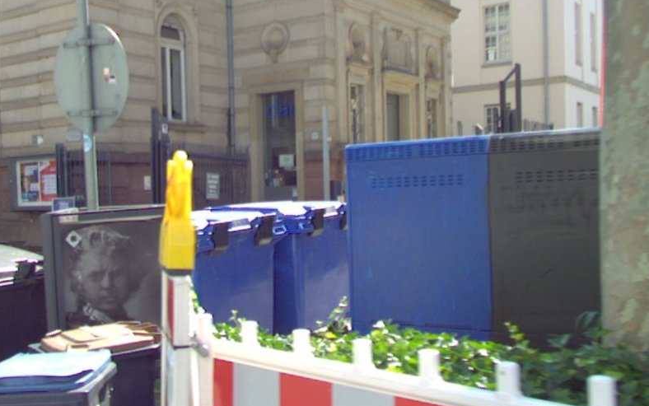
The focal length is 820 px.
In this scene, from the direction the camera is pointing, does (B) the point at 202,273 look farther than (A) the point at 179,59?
No

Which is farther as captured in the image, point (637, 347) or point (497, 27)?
point (497, 27)

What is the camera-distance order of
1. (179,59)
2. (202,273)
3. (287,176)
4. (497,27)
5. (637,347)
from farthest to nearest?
(497,27) > (287,176) > (179,59) > (637,347) > (202,273)

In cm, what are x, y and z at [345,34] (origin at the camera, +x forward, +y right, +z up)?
(2110, 47, 414)

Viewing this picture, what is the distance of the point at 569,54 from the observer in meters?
40.8

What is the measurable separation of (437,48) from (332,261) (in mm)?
20222

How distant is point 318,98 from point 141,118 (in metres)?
4.41

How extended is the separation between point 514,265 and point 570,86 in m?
37.2

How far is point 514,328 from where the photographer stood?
5.40 meters

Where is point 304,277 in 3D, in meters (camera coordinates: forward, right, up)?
(6.83, -0.18, -0.60)

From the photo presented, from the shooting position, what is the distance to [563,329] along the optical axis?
5.28m

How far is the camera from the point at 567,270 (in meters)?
5.25

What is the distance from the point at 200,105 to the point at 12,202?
5418mm

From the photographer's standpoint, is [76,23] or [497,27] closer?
[76,23]

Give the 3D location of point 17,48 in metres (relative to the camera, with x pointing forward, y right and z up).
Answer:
(17.53, -6.83, 3.38)

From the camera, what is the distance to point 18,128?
691 inches

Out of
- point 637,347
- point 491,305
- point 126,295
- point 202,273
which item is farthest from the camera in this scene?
point 491,305

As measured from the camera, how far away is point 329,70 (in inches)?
799

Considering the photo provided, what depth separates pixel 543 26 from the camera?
40.2m

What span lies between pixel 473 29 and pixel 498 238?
3776 centimetres

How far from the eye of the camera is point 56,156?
15613 millimetres

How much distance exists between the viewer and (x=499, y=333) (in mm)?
5462

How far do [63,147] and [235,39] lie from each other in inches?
256
